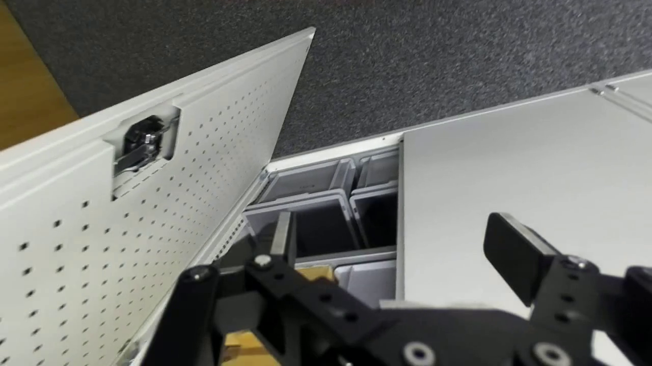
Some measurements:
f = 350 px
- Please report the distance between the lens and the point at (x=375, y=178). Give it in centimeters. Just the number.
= 122.5
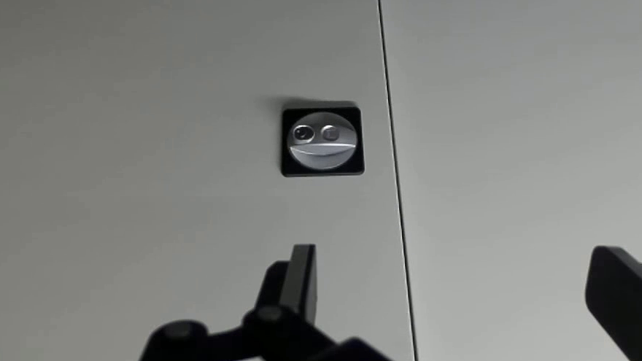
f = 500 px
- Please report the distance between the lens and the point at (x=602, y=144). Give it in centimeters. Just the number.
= 55.6
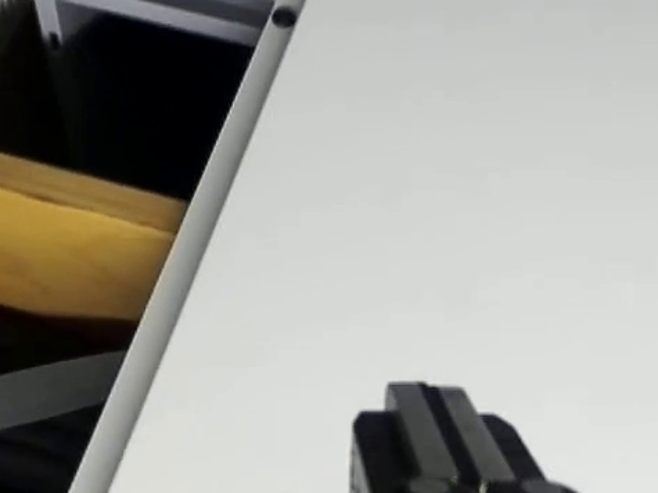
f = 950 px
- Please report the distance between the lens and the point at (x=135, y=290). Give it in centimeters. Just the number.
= 55.3
